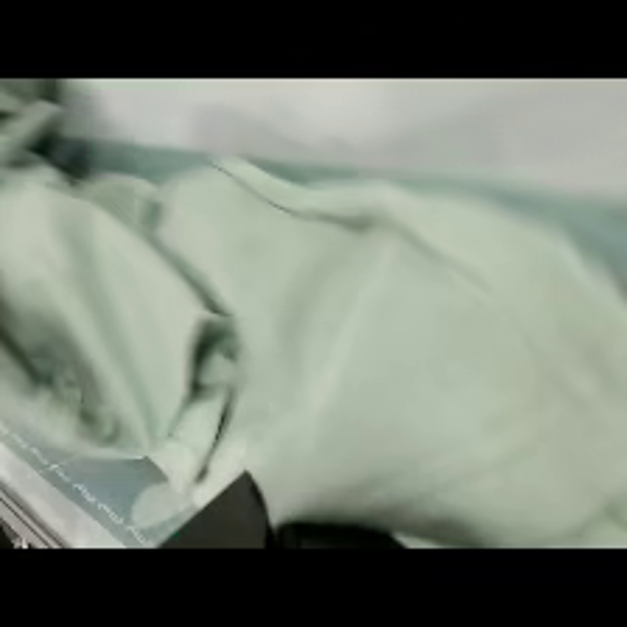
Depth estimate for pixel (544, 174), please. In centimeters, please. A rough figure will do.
20

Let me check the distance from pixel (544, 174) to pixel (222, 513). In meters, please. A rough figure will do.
0.14

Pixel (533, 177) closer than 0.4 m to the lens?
yep

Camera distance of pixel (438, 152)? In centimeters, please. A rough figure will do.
22

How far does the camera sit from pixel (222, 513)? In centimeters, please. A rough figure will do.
15

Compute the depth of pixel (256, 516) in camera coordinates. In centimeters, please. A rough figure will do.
15

